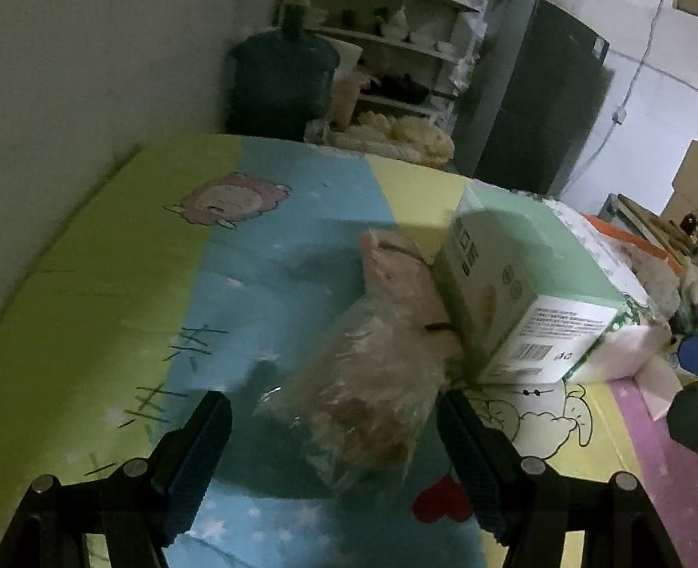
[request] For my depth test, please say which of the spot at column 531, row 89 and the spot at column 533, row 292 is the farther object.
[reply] spot at column 531, row 89
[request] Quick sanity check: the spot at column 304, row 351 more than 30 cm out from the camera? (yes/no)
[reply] no
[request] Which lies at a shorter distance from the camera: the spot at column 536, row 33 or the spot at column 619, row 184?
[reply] spot at column 536, row 33
